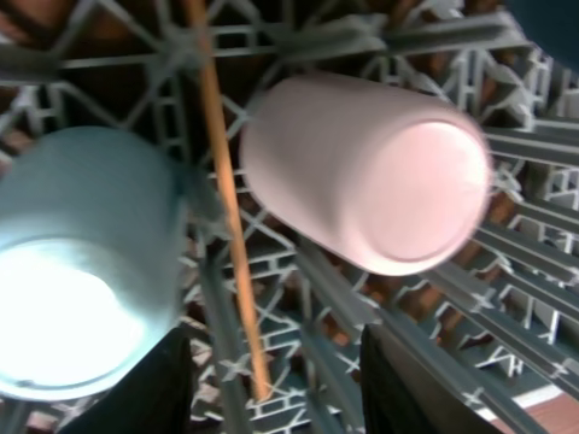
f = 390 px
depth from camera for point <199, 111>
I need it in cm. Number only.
18.5
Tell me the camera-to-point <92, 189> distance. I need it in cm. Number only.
10.7
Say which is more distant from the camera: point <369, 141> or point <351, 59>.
point <351, 59>
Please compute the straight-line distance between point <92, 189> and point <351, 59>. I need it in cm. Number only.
14.2
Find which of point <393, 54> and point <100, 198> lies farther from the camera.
point <393, 54>
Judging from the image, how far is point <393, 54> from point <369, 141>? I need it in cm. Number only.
10.5
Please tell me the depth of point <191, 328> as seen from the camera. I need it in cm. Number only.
21.9
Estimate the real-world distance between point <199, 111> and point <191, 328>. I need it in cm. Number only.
11.8
